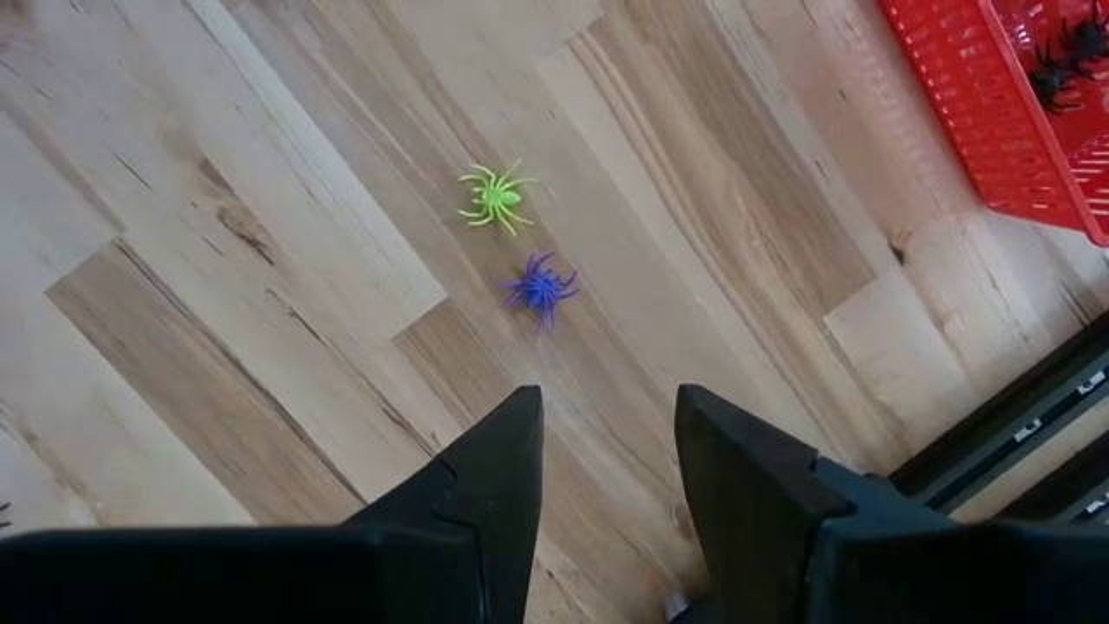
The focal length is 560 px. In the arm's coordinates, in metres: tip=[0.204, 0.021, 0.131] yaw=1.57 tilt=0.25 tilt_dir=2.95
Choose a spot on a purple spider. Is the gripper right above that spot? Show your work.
Purple spider: at (541, 286)
Where the gripper would land: (572, 316)
Gap right in the picture ≈ -0.014 m
Gap up in the picture ≈ 0.014 m
Picture right, in the arm's axes = (cos(yaw), sin(yaw)) = (cos(1.57), sin(1.57)) = (0.001, 1.000)
Picture up, in the arm's axes = (-sin(yaw), cos(yaw)) = (-1.000, 0.001)
Move = gap right * picture right + gap up * picture up = -0.014 * (0.001, 1.000) + 0.014 * (-1.000, 0.001) = (-0.014, -0.014) m
New position = tip + move = (0.204, 0.021) + (-0.014, -0.014) = (0.190, 0.007) m
Length of the move = sqrt((-0.014)^2 + (-0.014)^2) = 0.01980 m
Lined up (within 0.02 m)? 0.01980 < 0.02, so yes
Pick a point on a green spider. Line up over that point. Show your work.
Green spider: at (494, 196)
Where the gripper would land: (572, 316)
Gap right in the picture ≈ -0.034 m
Gap up in the picture ≈ 0.053 m
Picture right, in the arm's axes = (cos(yaw), sin(yaw)) = (cos(1.57), sin(1.57)) = (0.001, 1.000)
Picture up, in the arm's axes = (-sin(yaw), cos(yaw)) = (-1.000, 0.001)
Move = gap right * picture right + gap up * picture up = -0.034 * (0.001, 1.000) + 0.053 * (-1.000, 0.001) = (-0.053, -0.034) m
New position = tip + move = (0.204, 0.021) + (-0.053, -0.034) = (0.151, -0.013) m
Length of the move = sqrt((-0.053)^2 + (-0.034)^2) = 0.063 m
Lined up before the move (within 0.02 m)? 0.063 >= 0.02, so no
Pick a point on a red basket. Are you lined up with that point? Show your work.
Red basket: at (1033, 155)
Where the gripper would land: (572, 316)
Gap right in the picture ≈ 0.177 m
Gap up in the picture ≈ 0.067 m
Picture right, in the arm's axes = (cos(yaw), sin(yaw)) = (cos(1.57), sin(1.57)) = (0.001, 1.000)
Picture up, in the arm's axes = (-sin(yaw), cos(yaw)) = (-1.000, 0.001)
Move = gap right * picture right + gap up * picture up = 0.177 * (0.001, 1.000) + 0.067 * (-1.000, 0.001) = (-0.067, 0.177) m
New position = tip + move = (0.204, 0.021) + (-0.067, 0.177) = (0.137, 0.198) m
Length of the move = sqrt((-0.067)^2 + 0.177^2) = 0.189 m
Lined up (within 0.02 m)? 0.189 >= 0.02, so no
